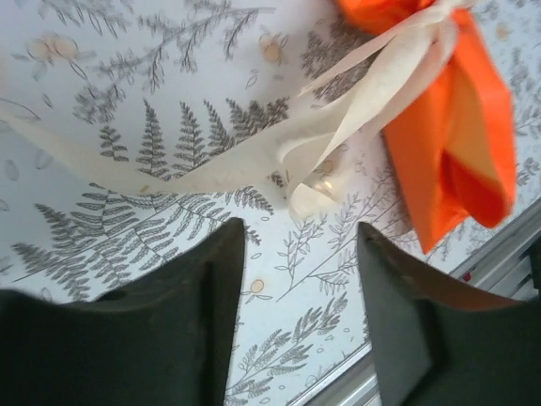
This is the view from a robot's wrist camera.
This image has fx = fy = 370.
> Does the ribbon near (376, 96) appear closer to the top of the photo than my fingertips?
Yes.
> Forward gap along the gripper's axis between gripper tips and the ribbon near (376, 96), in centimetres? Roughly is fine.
The ribbon near (376, 96): 8 cm.
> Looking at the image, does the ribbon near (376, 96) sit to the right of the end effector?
Yes
